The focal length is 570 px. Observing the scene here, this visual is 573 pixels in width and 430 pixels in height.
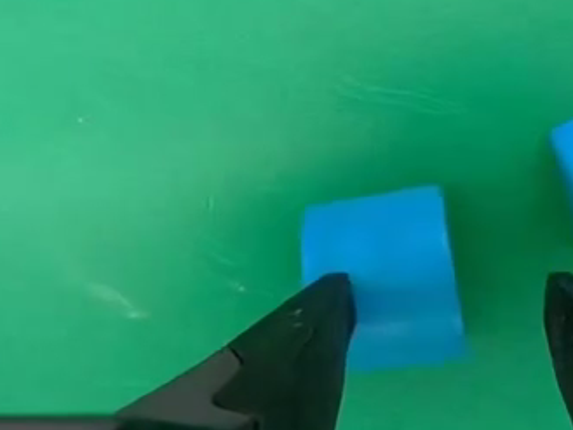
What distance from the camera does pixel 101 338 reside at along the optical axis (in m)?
0.134

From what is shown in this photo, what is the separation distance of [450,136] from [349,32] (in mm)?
28

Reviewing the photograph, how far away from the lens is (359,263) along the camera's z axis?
9.6 centimetres

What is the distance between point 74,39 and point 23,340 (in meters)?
0.067

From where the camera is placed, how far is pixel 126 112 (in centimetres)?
12.3

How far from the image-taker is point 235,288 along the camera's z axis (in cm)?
12.4

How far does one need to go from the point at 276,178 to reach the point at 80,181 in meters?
0.042

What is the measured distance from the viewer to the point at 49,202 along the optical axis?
13.1cm

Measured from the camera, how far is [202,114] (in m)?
0.119

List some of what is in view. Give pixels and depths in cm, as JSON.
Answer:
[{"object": "cube", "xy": [385, 272], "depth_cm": 9.4}]

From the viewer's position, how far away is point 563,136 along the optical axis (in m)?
0.096

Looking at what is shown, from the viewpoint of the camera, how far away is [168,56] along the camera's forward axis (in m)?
0.119

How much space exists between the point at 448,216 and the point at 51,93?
8.5 cm

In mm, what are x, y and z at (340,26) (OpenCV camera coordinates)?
(11, -37, 110)

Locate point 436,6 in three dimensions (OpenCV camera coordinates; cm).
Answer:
(2.9, -4.0, 10.5)

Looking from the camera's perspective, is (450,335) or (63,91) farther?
(63,91)

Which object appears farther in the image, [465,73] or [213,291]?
[213,291]
